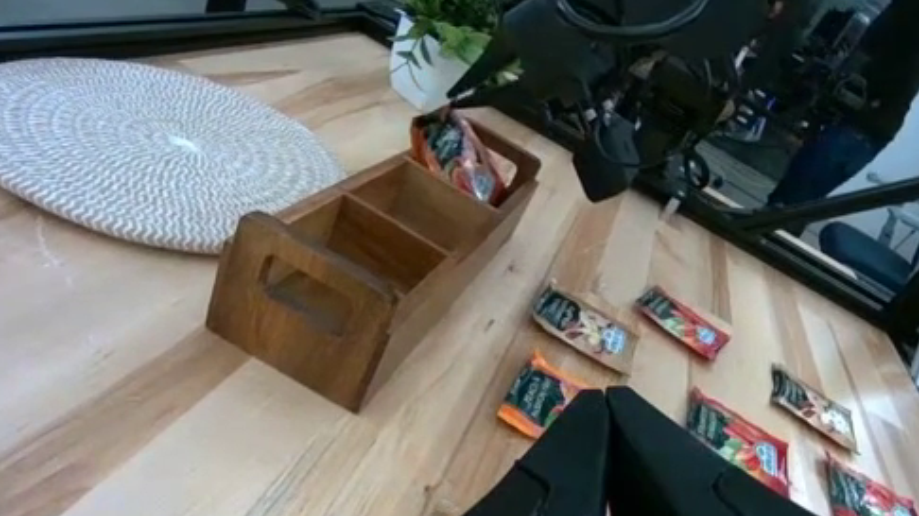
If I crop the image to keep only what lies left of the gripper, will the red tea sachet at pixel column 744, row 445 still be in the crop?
no
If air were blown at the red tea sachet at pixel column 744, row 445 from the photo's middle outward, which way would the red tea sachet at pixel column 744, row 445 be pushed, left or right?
right
